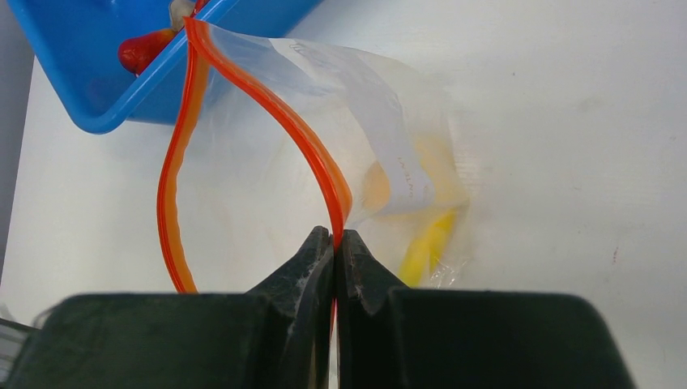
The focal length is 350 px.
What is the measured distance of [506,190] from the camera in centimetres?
34.4

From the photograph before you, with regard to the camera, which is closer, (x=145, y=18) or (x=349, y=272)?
(x=349, y=272)

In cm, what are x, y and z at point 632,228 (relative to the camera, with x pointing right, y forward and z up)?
(26.3, 31.2, -3.2)

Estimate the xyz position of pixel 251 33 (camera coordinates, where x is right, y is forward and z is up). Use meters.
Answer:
(-0.096, 0.372, 0.171)

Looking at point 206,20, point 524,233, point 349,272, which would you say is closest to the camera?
point 349,272

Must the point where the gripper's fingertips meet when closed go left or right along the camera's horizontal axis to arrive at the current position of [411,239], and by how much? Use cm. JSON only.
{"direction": "right", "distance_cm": 7.2}

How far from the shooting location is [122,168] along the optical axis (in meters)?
0.482

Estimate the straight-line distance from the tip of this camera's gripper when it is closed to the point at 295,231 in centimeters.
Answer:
25.7

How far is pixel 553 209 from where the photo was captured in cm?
33.0

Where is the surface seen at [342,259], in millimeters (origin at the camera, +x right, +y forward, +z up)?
(0, 115, -22)

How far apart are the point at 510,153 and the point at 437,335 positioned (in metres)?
0.355

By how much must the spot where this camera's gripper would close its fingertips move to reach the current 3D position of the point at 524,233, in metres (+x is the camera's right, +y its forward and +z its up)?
(0.180, 0.187, -0.021)

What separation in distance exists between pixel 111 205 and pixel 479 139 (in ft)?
1.588

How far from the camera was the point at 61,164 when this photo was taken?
0.515 m

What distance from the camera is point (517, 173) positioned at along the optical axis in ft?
1.122

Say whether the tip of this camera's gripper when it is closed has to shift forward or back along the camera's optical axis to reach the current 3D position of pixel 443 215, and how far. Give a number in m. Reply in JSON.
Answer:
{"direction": "forward", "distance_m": 0.193}

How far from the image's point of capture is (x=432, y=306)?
0.034 meters

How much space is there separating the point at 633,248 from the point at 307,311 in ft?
1.181

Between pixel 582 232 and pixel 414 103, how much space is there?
7.87 inches

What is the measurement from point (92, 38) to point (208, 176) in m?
0.234

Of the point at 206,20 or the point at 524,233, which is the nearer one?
the point at 206,20

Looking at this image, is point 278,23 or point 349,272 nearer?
point 349,272

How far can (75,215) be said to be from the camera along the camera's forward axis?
50.1 cm

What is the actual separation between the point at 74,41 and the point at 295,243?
351 mm

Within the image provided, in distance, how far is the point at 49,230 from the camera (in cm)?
51.3

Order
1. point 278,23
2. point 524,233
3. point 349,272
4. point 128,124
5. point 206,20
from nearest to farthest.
point 349,272
point 206,20
point 524,233
point 278,23
point 128,124

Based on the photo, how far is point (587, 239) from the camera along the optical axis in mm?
321
